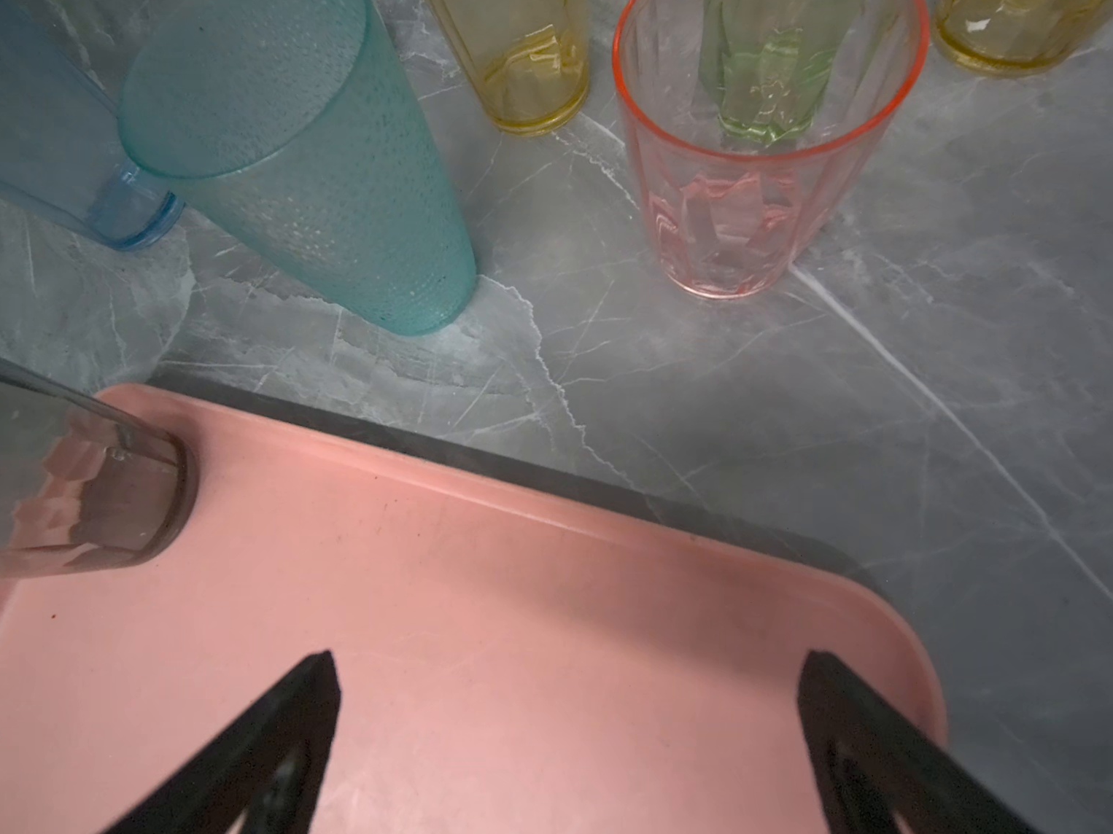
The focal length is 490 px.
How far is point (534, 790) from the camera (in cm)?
17.0
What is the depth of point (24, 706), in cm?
21.4
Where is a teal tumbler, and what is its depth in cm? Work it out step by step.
Position in the image: (321, 181)
Endpoints: (251, 247), (395, 53)
Span in the image = sqrt((395 - 251)^2 + (247 - 53)^2) = 242 px
Real span: about 6.9 cm
Distance from the camera = focal length * real span / span in the image = 490 * 6.9 / 242 = 14.0 cm
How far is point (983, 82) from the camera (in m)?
0.223
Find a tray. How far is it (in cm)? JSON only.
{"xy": [568, 652], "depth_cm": 18.1}
